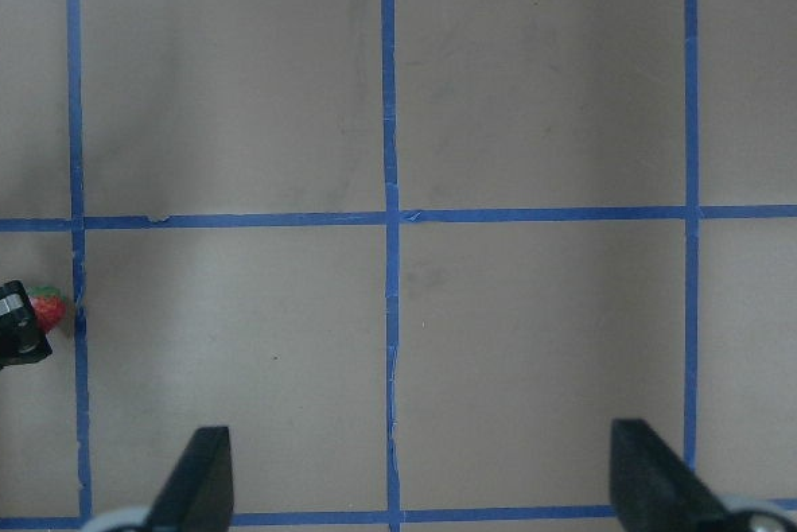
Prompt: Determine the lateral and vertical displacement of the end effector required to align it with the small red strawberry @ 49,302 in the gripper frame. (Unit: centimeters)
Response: Left 26.2 centimeters, down 4.4 centimeters

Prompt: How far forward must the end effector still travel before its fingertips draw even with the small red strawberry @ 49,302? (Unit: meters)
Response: 0.314 meters

